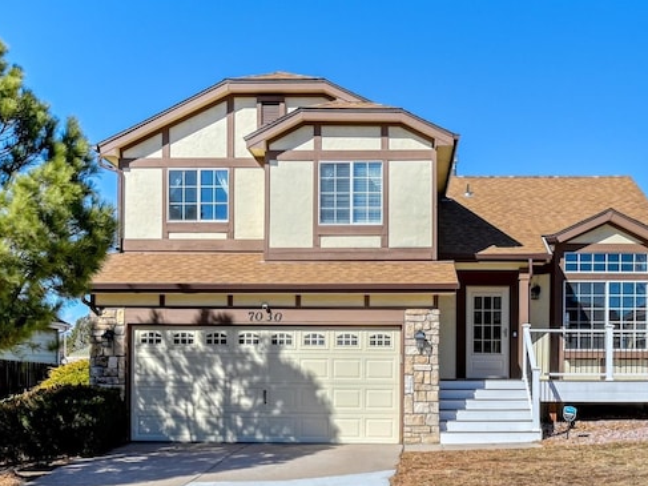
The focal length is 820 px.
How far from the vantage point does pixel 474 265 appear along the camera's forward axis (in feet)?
53.4

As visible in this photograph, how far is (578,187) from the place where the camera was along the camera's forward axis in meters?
19.1

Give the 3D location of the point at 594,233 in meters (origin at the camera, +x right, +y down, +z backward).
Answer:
(5.48, -0.19, -16.35)

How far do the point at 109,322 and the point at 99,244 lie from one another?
12.5 ft

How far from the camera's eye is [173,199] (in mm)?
16273

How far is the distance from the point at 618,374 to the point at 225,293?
773 centimetres

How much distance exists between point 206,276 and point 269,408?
259 centimetres

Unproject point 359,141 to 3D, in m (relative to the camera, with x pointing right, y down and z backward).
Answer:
(0.67, -1.89, -15.23)

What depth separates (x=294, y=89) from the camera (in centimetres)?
1637

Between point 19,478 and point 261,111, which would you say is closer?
point 19,478

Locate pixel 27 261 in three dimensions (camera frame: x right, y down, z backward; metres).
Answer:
(-3.75, 0.24, -10.52)

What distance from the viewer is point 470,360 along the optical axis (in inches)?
650

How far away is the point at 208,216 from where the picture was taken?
53.0ft

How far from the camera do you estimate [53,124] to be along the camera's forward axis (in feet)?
38.4

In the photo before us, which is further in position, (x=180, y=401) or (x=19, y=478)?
(x=180, y=401)

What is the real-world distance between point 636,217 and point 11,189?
12.6 meters

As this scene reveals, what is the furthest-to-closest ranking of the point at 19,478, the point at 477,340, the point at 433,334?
1. the point at 477,340
2. the point at 433,334
3. the point at 19,478

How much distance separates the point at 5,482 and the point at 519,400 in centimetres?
867

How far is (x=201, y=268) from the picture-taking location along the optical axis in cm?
1505

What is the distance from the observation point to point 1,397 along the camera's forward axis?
25.8 metres

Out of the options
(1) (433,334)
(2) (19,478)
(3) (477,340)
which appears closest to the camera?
(2) (19,478)

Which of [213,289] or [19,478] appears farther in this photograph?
[213,289]

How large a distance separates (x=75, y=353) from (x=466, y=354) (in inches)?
1266
